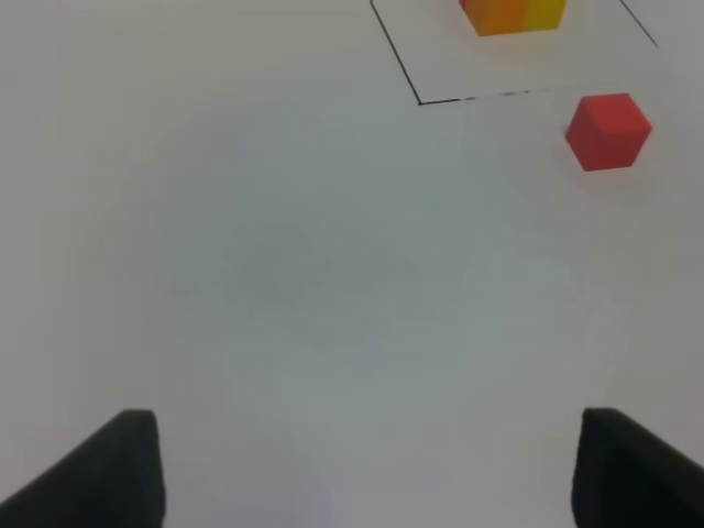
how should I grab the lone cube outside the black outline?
Center the jaws over it, line them up with two opposite side faces, then lower and close gently.
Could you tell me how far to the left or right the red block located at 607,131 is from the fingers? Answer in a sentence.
The off-center distance of the red block located at 607,131 from the gripper centerline is 17.6 cm to the right.
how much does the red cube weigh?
can't tell from a photo
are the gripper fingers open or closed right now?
They're open, with a wide gap between them.
